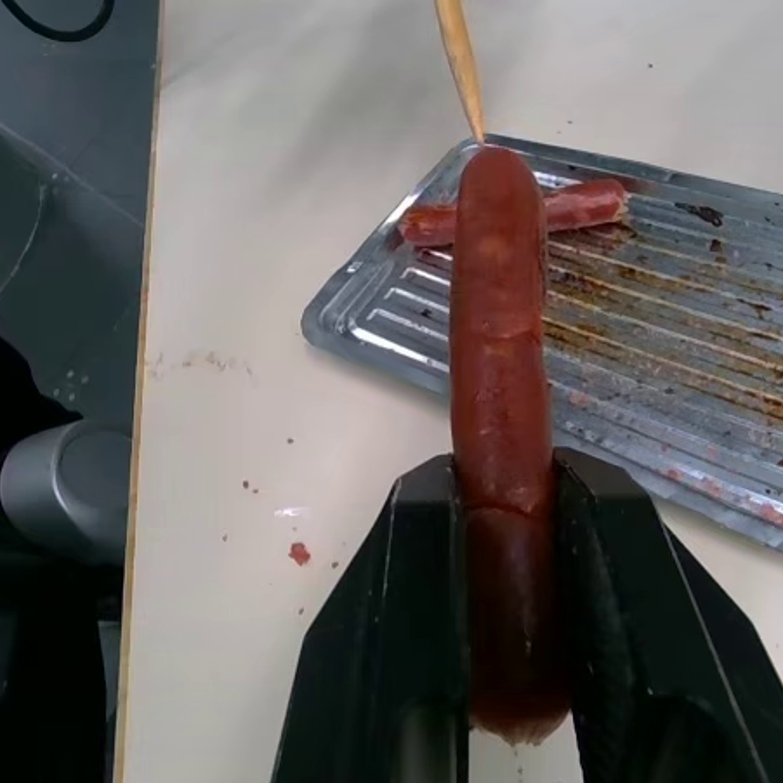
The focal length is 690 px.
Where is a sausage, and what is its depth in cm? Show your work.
Pixel: (500, 386)
Edges: (489, 148), (519, 741)
Span in the image = sqrt((519 - 489)^2 + (741 - 148)^2) = 594 px
Real span: about 8.5 cm
Depth = focal length * real span / span in the image = 690 * 8.5 / 594 = 9.9 cm
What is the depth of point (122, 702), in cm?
21.7
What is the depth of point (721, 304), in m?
0.256
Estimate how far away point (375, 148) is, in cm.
34.0
